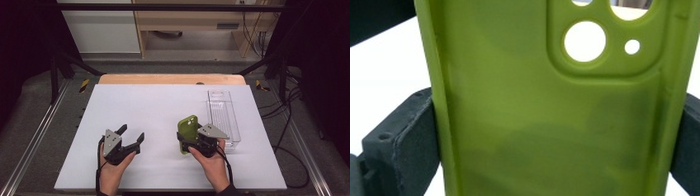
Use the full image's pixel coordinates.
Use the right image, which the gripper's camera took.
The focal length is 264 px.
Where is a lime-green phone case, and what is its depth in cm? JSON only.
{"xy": [554, 120], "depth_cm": 8.3}
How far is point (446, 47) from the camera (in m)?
0.078
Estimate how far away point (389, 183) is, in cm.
6.4
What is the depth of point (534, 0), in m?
0.073
